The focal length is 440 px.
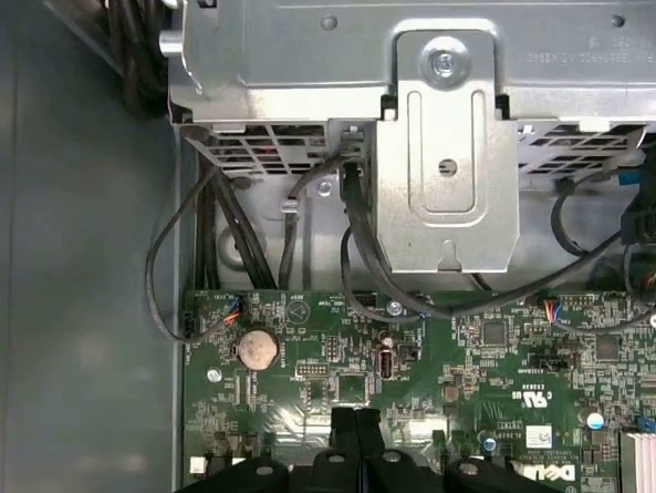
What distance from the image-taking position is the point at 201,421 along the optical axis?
227mm

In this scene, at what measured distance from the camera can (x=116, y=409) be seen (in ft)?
0.541

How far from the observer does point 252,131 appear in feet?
0.552

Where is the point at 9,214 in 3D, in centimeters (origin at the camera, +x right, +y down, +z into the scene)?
(-8.2, -0.8, 11.2)

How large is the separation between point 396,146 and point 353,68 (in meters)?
0.031

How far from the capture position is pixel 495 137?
5.91 inches

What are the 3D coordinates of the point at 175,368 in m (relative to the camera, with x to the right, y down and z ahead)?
(-0.078, 0.062, 0.222)

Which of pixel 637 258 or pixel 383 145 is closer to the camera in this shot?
pixel 383 145

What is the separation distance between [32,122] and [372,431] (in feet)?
0.428

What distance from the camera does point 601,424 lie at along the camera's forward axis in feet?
0.702

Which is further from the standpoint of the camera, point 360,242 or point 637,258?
point 637,258

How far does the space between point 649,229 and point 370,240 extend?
11.1 cm

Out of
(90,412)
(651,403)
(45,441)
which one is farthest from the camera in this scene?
(651,403)

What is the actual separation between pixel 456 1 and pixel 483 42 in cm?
1.7

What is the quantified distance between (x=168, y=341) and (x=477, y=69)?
0.182 meters

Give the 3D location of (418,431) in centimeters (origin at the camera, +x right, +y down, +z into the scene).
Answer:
(4.7, 9.5, 22.4)

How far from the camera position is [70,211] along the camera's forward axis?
13.7 centimetres

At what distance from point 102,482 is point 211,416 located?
7.5cm

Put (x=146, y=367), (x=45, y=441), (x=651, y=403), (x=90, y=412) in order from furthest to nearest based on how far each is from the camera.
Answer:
(x=651, y=403) → (x=146, y=367) → (x=90, y=412) → (x=45, y=441)

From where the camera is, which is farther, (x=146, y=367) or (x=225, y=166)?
(x=225, y=166)

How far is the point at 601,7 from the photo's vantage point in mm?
153

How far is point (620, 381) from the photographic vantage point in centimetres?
22.4

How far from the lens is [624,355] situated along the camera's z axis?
0.736 feet
